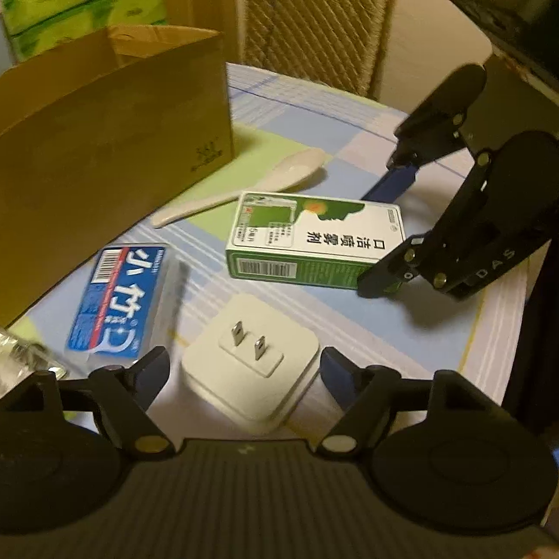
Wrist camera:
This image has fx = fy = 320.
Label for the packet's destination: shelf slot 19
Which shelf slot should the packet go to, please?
Slot 19
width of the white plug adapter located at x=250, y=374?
7.4 cm
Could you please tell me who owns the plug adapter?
Sorry, the photo can't tell me that.
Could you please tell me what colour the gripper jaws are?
Black
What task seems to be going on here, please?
Picking up or placing a small box
